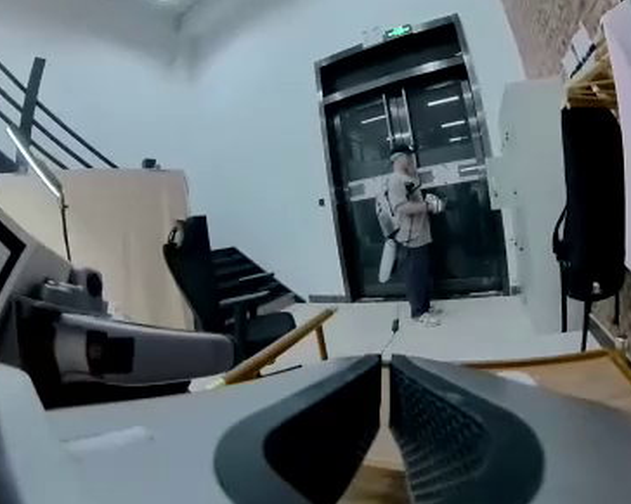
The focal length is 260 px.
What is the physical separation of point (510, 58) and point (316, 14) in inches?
108.65

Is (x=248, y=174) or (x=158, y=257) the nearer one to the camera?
(x=158, y=257)

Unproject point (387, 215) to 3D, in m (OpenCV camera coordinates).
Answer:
(0.635, -0.325, 2.265)

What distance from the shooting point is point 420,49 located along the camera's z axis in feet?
8.050

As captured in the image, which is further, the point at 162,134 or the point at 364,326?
the point at 162,134

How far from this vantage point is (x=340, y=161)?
334.9cm

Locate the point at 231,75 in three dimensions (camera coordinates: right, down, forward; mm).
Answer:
(-1579, -2936, 3991)

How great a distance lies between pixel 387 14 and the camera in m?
2.454

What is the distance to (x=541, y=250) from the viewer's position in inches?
53.16

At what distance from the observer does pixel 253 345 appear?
1.339 m

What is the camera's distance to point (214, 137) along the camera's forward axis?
4366 millimetres

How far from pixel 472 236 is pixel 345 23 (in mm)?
3257

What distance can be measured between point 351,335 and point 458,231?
1637 mm

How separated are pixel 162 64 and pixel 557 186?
640.0 centimetres

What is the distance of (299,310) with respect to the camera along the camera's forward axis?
3591mm

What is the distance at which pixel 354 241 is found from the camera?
342.4 centimetres

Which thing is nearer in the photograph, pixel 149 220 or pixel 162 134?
pixel 149 220

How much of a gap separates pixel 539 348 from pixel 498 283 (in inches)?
51.41

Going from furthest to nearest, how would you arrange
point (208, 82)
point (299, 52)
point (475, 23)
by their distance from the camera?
point (208, 82), point (299, 52), point (475, 23)

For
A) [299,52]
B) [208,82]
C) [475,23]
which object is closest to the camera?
[475,23]

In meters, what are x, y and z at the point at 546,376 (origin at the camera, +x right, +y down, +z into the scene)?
(0.423, 0.260, 0.358)

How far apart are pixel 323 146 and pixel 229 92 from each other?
2.208 meters

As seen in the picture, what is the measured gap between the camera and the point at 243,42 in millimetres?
3766
